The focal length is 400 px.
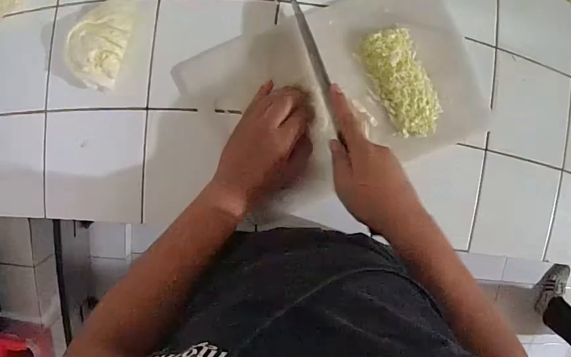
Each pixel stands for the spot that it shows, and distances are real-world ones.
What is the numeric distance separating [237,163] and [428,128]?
0.840 feet

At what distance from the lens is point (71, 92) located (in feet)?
1.630

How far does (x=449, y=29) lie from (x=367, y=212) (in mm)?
312

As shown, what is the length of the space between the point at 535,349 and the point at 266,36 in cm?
174.5

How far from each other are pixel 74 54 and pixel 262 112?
26.3 centimetres

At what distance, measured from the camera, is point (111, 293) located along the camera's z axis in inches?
14.32

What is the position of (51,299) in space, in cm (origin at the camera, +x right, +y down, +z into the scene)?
(-53.3, 24.8, 77.1)

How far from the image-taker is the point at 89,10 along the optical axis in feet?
1.585

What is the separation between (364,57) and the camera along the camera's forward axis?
0.506 metres

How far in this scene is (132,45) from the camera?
1.624 ft

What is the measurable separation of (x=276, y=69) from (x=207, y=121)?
0.356 ft

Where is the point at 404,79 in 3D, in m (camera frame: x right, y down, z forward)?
(0.151, -0.133, 0.495)

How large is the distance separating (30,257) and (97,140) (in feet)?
1.276

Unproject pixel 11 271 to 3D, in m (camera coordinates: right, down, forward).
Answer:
(-0.564, 0.159, 0.672)

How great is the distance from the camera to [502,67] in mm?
521

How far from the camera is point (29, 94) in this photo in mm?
493

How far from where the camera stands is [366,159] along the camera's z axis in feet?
1.407

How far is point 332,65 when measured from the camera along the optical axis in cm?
50.7
